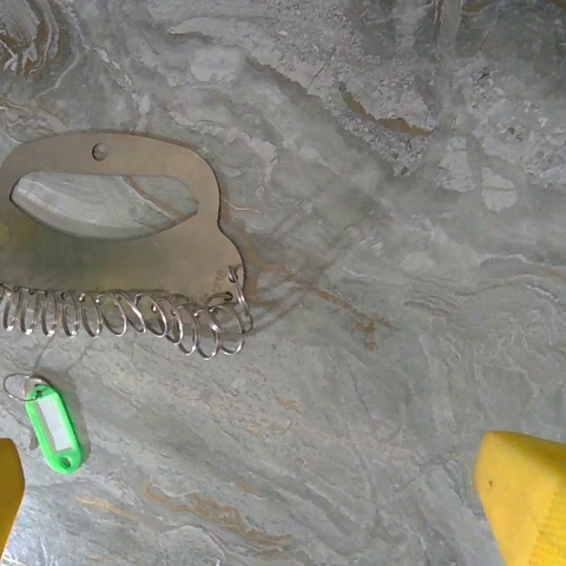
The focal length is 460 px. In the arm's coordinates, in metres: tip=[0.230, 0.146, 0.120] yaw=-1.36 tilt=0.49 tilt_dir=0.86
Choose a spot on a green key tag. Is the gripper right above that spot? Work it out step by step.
Green key tag: at (45, 406)
Going straight down, the gripper lands at: (326, 352)
Error right in the picture: about -0.145 m
Error up in the picture: about -0.034 m
Picture right, in the arm's axes = (cos(yaw), sin(yaw)) = (cos(-1.36), sin(-1.36)) = (0.209, -0.978)
Picture up, in the arm's axes = (-sin(yaw), cos(yaw)) = (0.978, 0.209)
Move = error right * picture right + error up * picture up = -0.145 * (0.209, -0.978) + (-0.034) * (0.978, 0.209) = (-0.064, 0.135) m
Goal = tip + move = (0.230, 0.146) + (-0.064, 0.135) = (0.166, 0.281) m
Length of the move = sqrt((-0.064)^2 + 0.135^2) = 0.149 m
Lined up (within 0.02 m)? 0.149 >= 0.02, so no
